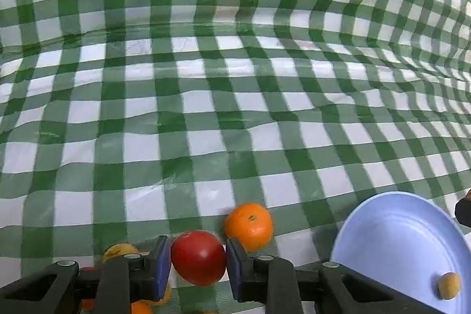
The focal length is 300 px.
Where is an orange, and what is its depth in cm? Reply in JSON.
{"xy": [249, 222], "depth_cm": 23.0}
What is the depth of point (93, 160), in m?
0.268
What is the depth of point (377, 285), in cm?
7.5
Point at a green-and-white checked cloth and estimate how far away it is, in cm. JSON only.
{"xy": [179, 61], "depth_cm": 36.4}
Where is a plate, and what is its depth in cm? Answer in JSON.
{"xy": [397, 237], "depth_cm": 24.8}
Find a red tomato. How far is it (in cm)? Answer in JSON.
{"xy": [198, 252], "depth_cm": 14.3}
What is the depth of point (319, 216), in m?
0.264
